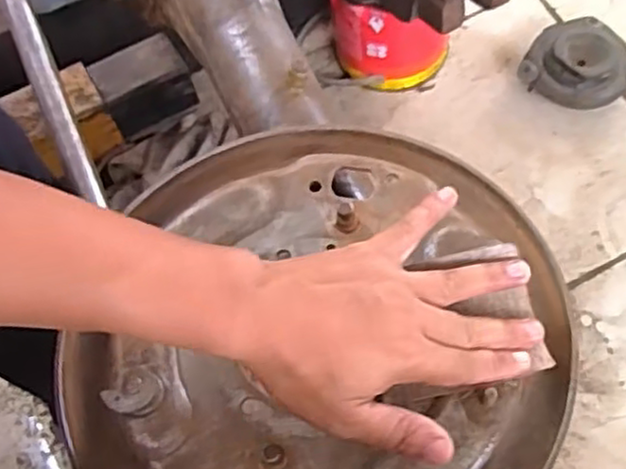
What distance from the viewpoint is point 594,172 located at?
0.86 metres

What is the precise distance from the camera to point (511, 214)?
1.470 feet

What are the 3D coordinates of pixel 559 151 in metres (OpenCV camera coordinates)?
(0.314, -0.100, 0.881)

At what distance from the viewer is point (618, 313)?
768mm

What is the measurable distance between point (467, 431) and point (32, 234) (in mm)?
241

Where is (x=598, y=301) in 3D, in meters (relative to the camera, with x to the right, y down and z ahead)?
(0.332, 0.079, 0.777)

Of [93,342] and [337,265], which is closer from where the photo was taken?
[337,265]

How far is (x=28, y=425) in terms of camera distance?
2.516ft

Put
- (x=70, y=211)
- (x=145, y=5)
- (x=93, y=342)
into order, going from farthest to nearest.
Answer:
(x=145, y=5) → (x=93, y=342) → (x=70, y=211)

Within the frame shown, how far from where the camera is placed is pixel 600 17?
0.97 m

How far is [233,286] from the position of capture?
0.32m

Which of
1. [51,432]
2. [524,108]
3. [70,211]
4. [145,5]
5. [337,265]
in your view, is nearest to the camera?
[70,211]

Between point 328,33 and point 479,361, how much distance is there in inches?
27.76

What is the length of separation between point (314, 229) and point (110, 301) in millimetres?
162

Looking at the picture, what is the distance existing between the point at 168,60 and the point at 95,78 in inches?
3.15

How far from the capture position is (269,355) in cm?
32.9

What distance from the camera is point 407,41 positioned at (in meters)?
0.87

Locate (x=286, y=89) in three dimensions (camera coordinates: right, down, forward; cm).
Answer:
(-1.8, -10.3, 53.5)

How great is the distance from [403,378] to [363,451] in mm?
53

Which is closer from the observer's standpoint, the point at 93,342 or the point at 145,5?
the point at 93,342

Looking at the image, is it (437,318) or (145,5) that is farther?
(145,5)

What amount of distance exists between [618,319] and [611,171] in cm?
19.8

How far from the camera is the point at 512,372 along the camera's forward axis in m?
0.37
